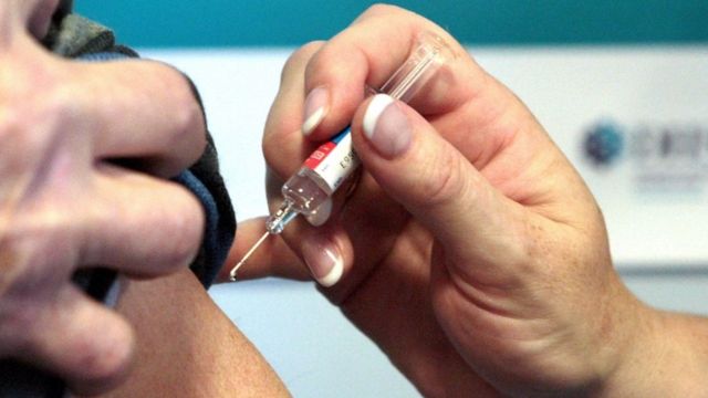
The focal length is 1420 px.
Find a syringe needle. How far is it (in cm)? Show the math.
Location: (246, 257)
Edge pixels: (229, 278), (267, 231)
Size in the image = sqrt((267 - 229)**2 + (278 - 231)**2) = 60 px
Real size ~ 1.8 cm
Depth = focal length * real size / size in the image = 1420 * 1.8 / 60 = 42.6 cm
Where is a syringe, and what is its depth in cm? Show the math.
Location: (341, 145)
Edge pixels: (230, 275), (443, 41)
Size in the image = sqrt((443 - 230)**2 + (275 - 41)**2) = 316 px
Real size ~ 8.8 cm
Depth = focal length * real size / size in the image = 1420 * 8.8 / 316 = 39.5 cm
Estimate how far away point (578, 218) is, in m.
0.440
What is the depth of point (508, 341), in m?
0.429
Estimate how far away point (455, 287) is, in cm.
43.3
